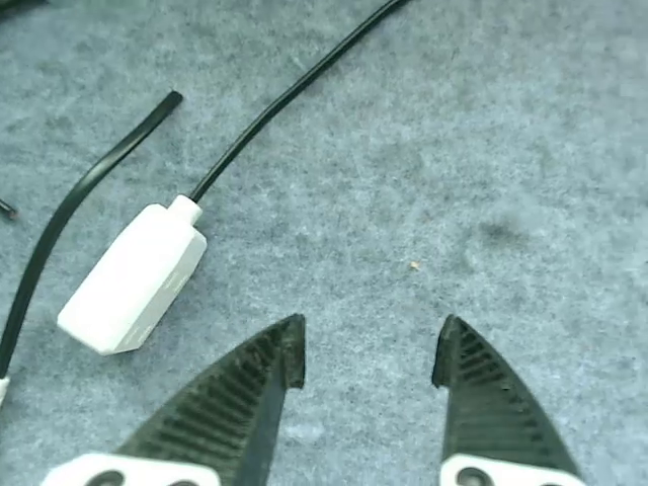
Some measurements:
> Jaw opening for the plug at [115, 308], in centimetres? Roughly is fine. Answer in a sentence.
For the plug at [115, 308], the width is 3 centimetres.
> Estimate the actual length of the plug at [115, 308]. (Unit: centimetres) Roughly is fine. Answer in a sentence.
The overall length of the plug at [115, 308] works out to 6 centimetres.
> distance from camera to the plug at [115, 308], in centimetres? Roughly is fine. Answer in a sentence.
Measured from the camera, the plug at [115, 308] is 14 centimetres away.
